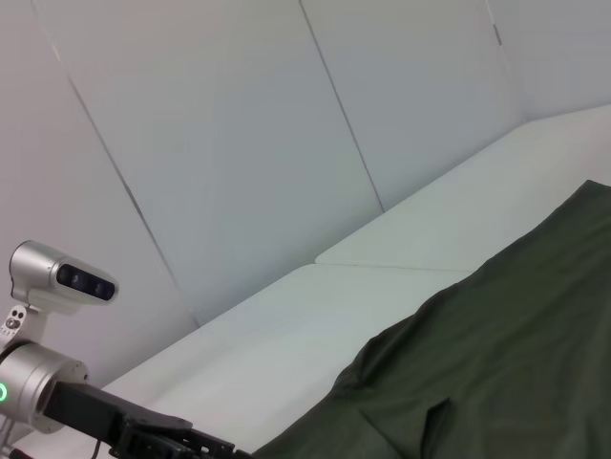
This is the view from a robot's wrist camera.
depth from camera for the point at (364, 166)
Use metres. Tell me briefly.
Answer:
Looks like 1.048 m.
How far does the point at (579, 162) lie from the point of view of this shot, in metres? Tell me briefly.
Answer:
Approximately 0.826 m.
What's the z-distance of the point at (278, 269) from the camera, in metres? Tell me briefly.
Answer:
0.977 m, roughly.
